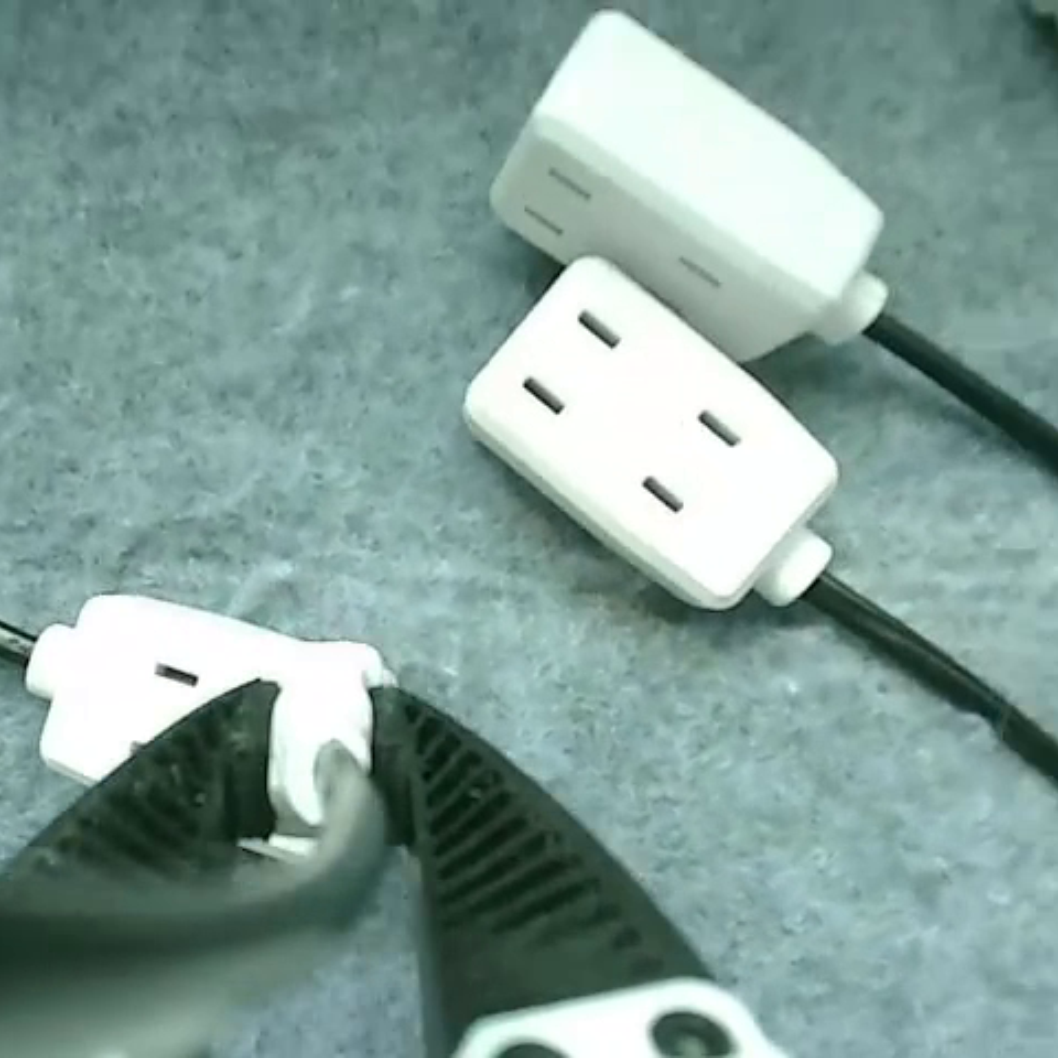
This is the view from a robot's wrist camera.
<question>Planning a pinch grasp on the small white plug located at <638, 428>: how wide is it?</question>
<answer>~0.031 m</answer>
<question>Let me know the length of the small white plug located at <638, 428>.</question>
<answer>~0.057 m</answer>
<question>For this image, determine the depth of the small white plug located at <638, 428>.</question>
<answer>~0.140 m</answer>
